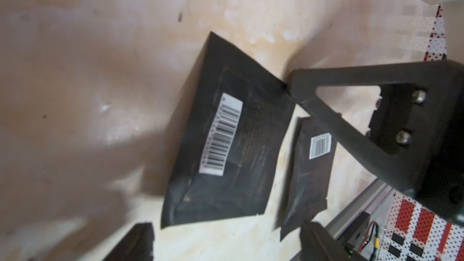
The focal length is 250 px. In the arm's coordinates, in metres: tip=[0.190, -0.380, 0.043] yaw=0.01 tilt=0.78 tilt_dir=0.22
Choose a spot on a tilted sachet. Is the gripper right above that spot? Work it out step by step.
Tilted sachet: at (232, 144)
Spot straight below the gripper: (179, 194)
Offset right in the image: about 0.033 m
Offset up in the image: about 0.013 m
Image right, in the arm's axes = (cos(yaw), sin(yaw)) = (cos(0.01), sin(0.01)) = (1.000, 0.010)
Image up, in the arm's axes = (-sin(yaw), cos(yaw)) = (-0.010, 1.000)
Move = offset right * image right + offset up * image up = 0.033 * (1.000, 0.010) + 0.013 * (-0.010, 1.000) = (0.033, 0.013) m
New position = tip + move = (0.190, -0.380) + (0.033, 0.013) = (0.223, -0.367) m
Distance to move = sqrt(0.033^2 + 0.013^2) = 0.035 m
Lined up (within 0.02 m)? 0.035 >= 0.02, so no
